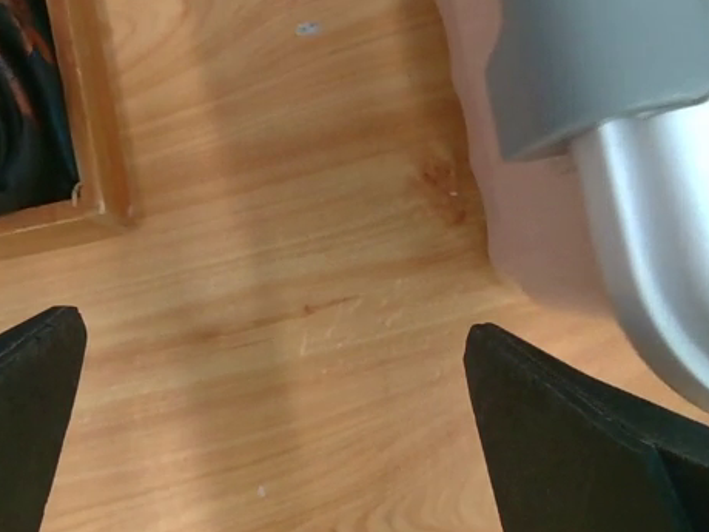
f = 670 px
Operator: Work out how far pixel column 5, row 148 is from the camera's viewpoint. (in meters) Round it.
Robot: 0.18m.
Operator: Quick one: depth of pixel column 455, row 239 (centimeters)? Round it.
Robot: 26cm.
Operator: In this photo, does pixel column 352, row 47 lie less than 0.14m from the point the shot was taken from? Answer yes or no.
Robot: No.
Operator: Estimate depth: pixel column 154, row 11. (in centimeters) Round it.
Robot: 25cm.
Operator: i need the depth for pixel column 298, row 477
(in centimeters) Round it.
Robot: 24cm.
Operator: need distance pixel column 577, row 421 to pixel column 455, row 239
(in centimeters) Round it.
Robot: 16cm.
